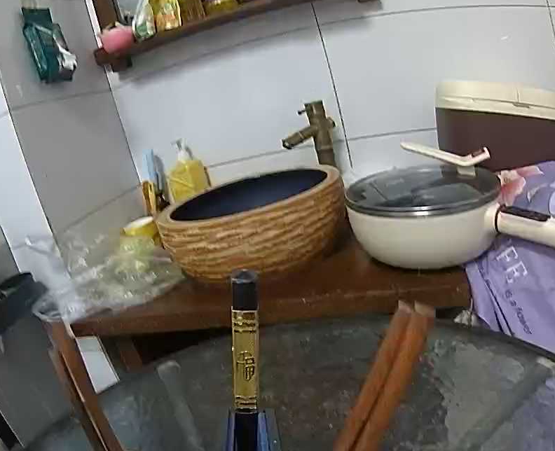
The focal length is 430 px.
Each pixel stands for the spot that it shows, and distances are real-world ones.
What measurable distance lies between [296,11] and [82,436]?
0.996 m

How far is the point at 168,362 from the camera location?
61.2cm

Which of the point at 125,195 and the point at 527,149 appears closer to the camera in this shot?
the point at 527,149

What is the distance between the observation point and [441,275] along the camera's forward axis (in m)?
0.674

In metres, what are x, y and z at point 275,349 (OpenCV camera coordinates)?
(-0.003, 0.171, 0.586)

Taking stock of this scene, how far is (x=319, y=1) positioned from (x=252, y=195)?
516mm

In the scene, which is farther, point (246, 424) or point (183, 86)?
point (183, 86)

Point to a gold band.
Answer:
(245, 363)

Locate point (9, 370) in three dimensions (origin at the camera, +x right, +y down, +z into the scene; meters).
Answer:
(-0.610, 0.306, 0.806)

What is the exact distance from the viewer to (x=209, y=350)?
2.038ft

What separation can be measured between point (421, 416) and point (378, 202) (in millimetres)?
376

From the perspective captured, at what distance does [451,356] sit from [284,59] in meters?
0.810

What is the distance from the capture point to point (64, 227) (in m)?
0.889

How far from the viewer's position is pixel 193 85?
43.06 inches

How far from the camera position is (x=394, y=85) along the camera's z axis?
0.991 m

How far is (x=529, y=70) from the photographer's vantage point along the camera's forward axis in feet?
2.925

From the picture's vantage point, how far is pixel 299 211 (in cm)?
74.2

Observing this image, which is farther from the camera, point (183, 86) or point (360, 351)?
point (183, 86)
